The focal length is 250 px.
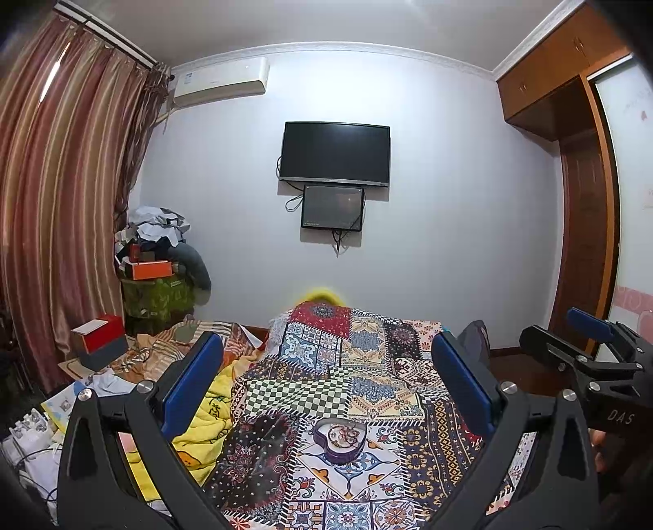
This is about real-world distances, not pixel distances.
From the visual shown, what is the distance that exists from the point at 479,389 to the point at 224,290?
6.229 ft

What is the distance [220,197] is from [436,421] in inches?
71.78

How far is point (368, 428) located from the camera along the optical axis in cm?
43.0

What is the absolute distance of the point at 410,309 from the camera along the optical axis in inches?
67.69

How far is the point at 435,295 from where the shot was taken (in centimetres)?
169.4

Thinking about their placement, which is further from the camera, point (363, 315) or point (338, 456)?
point (363, 315)

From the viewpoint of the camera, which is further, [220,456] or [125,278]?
[125,278]

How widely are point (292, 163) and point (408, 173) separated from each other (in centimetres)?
79.3

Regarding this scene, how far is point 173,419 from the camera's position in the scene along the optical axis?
65 millimetres

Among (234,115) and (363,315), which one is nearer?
(363,315)

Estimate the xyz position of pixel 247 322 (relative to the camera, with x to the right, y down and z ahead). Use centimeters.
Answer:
(-60.4, 45.1, 179.9)

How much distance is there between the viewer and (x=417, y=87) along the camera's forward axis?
151.1 cm

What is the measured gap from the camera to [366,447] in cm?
37.4

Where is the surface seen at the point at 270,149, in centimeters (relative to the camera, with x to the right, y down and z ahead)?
(-40.9, -81.0, 163.2)

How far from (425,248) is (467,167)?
2.338 feet

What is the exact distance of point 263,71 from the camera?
1442mm

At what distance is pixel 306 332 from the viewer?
880 millimetres

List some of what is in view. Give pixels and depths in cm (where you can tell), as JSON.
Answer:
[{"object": "patchwork quilt", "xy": [359, 367]}, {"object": "heart-shaped purple box", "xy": [340, 442], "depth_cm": 36.8}]
